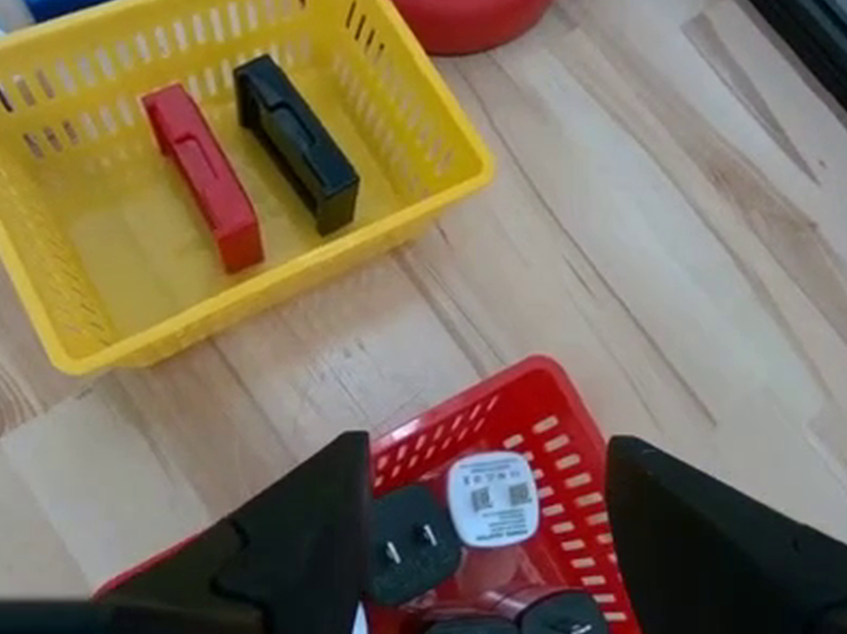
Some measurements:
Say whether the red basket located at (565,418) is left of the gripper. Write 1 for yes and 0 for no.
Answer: 0
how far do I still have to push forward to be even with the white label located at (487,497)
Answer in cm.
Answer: About 9.9cm along the axis.
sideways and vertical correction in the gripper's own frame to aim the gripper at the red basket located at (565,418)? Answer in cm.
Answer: It's 3.4cm right and 4.6cm down.
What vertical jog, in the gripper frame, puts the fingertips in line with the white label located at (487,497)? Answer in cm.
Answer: You'd move 7.0cm down.
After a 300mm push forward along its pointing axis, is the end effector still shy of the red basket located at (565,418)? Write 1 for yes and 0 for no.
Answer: 0
